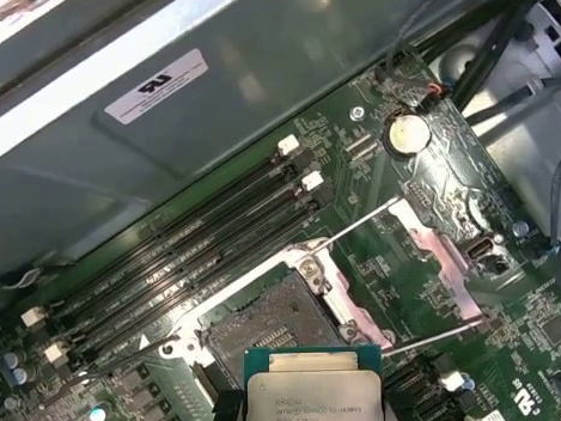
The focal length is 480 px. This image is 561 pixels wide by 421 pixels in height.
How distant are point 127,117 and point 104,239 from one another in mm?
119

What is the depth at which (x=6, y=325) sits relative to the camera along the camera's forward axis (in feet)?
0.79

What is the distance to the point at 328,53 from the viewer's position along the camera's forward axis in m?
0.19

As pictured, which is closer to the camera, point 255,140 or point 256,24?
point 256,24

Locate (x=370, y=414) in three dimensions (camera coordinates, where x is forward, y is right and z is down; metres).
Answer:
(0.146, 0.028, 0.064)

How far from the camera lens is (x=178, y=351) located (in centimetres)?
23.6

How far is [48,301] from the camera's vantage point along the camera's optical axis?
0.782 feet

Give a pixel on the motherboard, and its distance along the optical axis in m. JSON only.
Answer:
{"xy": [540, 343], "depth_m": 0.233}

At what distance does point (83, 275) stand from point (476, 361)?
0.666 feet

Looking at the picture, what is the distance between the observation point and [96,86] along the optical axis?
0.313 ft

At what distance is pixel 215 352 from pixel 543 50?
23.5 cm

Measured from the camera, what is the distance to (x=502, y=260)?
23.1cm

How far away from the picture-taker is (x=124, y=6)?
95mm

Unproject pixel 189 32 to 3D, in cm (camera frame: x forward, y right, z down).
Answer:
(9.6, -1.8, -3.6)

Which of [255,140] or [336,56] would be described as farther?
[255,140]

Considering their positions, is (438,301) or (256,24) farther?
(438,301)

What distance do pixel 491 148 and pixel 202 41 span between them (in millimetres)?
185

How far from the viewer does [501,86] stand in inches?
10.22
